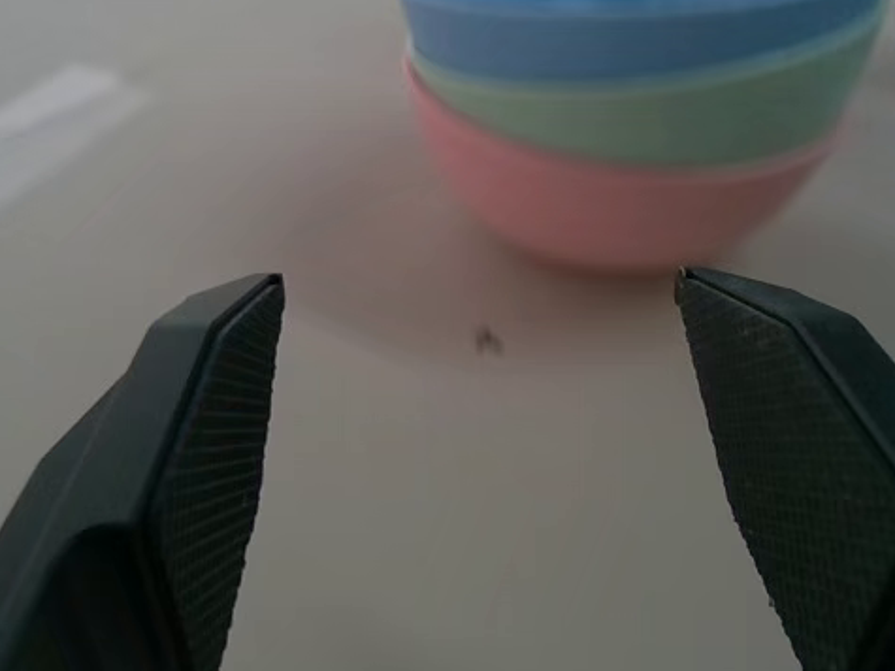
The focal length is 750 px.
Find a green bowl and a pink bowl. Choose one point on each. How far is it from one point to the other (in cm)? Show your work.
Green bowl: at (641, 97), depth ≈ 18.5 cm
Pink bowl: at (613, 193), depth ≈ 20.2 cm
Gap in the image plane ≈ 2.3 cm
Depth gap = 20.2 - 18.5 = 1.7 cm
Total distance = sqrt(gap in the image plane^2 + depth gap^2) = sqrt(2.3^2 + 1.7^2) = 2.9 cm
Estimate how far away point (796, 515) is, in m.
0.072
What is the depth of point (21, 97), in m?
0.338
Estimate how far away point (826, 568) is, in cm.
6.7
